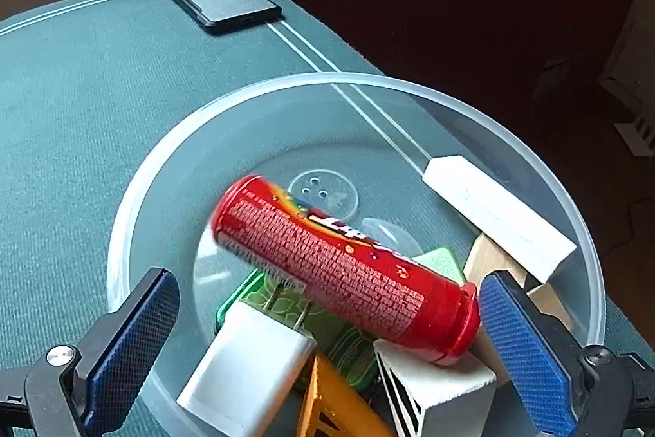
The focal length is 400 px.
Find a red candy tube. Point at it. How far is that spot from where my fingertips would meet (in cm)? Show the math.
Where the fingertips would meet: pixel (326, 263), depth: about 13.1 cm
Red candy tube: pixel (344, 270), depth: about 12.0 cm
Forward = object depth - fingertip depth = 12.0 - 13.1 = -1.1 cm
Right of the fingertips: about 0.6 cm
Down from the fingertips: about -0.1 cm
Straight-line distance = sqrt(forward^2 + right^2 + down^2) = sqrt((-1.1)^2 + 0.6^2 + (-0.1)^2) = 1.3 cm
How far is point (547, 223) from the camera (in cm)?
18.1
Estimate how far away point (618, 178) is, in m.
1.301
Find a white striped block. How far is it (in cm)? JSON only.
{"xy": [442, 400], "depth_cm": 10.4}
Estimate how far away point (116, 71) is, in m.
0.270
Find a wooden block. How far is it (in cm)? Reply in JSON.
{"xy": [493, 258], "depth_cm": 17.8}
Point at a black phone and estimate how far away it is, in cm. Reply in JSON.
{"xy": [221, 1], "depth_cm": 34.9}
